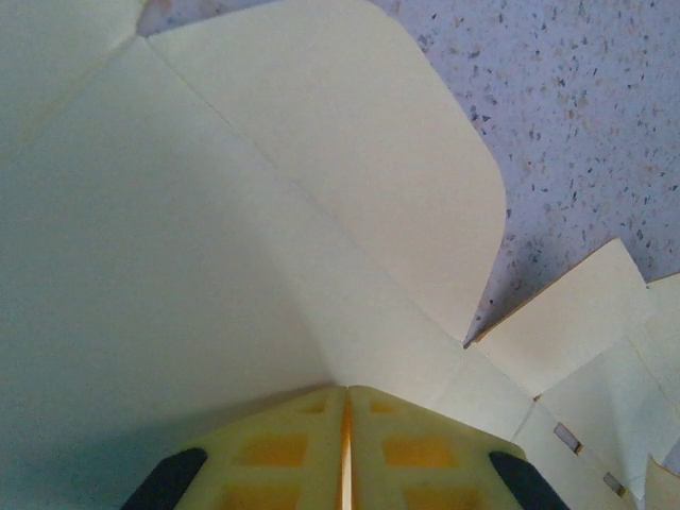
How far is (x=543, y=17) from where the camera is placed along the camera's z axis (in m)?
0.112

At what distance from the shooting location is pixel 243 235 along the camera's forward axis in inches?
3.10

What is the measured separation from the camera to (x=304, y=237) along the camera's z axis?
8.5 cm

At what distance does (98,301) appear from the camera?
0.222 ft

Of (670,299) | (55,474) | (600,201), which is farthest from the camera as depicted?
(670,299)

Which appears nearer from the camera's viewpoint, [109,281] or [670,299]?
[109,281]

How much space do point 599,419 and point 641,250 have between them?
0.065m

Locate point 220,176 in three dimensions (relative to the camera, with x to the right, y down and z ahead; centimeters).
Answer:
(-2.2, -1.4, 7.5)

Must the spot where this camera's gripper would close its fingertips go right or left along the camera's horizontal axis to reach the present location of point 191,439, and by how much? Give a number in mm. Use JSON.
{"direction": "left", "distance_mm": 29}

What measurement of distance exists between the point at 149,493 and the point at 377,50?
0.292 ft

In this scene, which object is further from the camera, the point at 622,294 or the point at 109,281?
the point at 622,294

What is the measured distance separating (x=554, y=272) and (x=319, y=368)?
0.274 feet

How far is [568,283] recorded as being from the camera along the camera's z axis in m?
0.108

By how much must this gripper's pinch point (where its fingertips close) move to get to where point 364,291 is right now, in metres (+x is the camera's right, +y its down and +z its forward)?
(0.004, -0.026, 0.001)

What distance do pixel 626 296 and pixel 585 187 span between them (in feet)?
0.124

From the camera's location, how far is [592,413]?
15.0 cm

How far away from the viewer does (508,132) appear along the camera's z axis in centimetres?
11.1

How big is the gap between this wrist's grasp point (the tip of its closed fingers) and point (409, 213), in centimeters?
4.7

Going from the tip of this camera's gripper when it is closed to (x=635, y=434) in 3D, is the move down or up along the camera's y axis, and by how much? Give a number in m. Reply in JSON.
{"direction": "down", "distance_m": 0.040}

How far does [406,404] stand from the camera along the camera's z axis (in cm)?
7.9

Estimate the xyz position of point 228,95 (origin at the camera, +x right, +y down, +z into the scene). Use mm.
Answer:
(-20, -29, 75)

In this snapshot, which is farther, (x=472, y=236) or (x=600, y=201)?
(x=600, y=201)

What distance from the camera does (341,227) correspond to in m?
0.089

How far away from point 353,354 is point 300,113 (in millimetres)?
54

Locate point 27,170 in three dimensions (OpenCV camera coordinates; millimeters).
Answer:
(-47, -13, 61)

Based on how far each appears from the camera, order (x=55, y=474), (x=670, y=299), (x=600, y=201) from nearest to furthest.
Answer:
(x=55, y=474)
(x=600, y=201)
(x=670, y=299)

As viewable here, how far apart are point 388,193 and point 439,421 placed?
4.9cm
